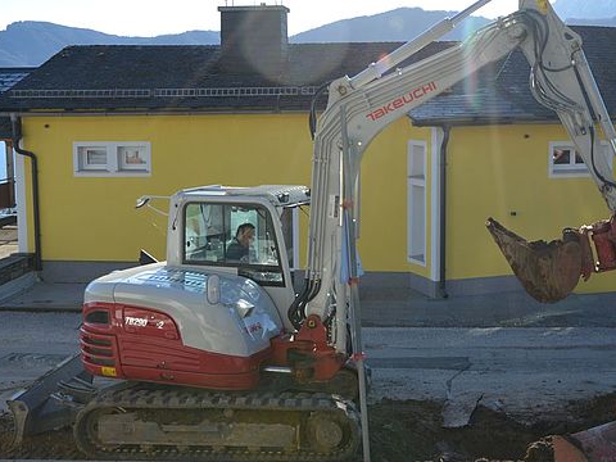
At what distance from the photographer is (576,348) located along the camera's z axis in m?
13.0

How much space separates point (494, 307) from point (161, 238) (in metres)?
6.45

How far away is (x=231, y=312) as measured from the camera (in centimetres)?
814

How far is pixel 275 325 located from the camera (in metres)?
8.72

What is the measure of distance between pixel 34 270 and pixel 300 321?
10.9 m

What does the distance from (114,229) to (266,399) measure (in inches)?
412

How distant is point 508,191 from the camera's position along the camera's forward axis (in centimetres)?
1669

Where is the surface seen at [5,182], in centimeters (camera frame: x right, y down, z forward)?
(-845, -135, 2612)

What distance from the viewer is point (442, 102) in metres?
16.6

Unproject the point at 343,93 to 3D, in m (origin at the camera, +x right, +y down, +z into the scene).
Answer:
(0.32, -1.24, 8.33)

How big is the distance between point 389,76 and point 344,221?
146 centimetres

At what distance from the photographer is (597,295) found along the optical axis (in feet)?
55.6

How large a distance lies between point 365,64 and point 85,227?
6.50m

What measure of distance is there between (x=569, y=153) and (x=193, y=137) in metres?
7.00

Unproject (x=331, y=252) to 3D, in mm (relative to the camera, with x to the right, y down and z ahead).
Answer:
(213, 190, 8342)

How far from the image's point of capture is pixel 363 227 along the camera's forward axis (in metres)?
17.2

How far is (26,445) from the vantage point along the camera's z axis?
29.3ft

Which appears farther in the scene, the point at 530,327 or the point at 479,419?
the point at 530,327

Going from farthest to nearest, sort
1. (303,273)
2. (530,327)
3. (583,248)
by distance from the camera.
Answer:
(530,327) > (303,273) > (583,248)

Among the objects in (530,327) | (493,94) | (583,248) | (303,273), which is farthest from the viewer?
(493,94)

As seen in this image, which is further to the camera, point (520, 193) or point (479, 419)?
point (520, 193)

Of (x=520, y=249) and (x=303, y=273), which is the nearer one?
(x=520, y=249)

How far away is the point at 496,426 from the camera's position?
9.26 m
